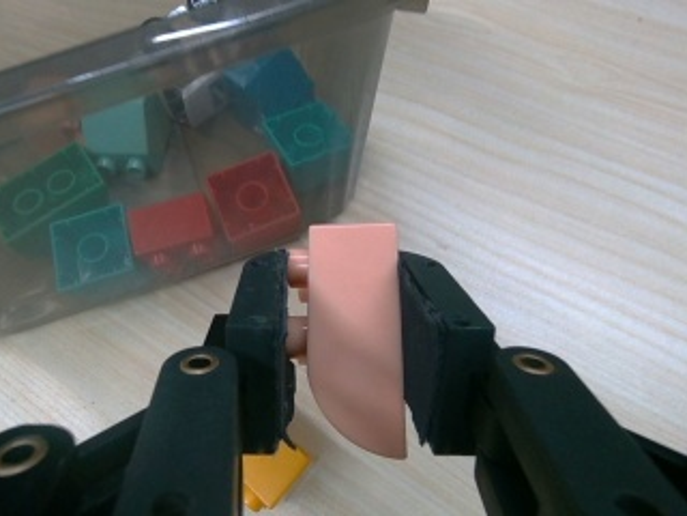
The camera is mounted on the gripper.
Between the surface at <179, 69> and the pink brick located at <357, 323>, how far is it (cm)? Digits only.

6.2

Between the surface at <342, 155> and the surface at <542, 373>, how far is it (cm)? Digits only.

11.5

Between the surface at <46, 308> and the surface at <18, 181>, how far is it (cm)? Digits only.

8.9

Between the surface at <41, 95> and the surface at <97, 168>, how far is it (cm)? Digits only.

3.7

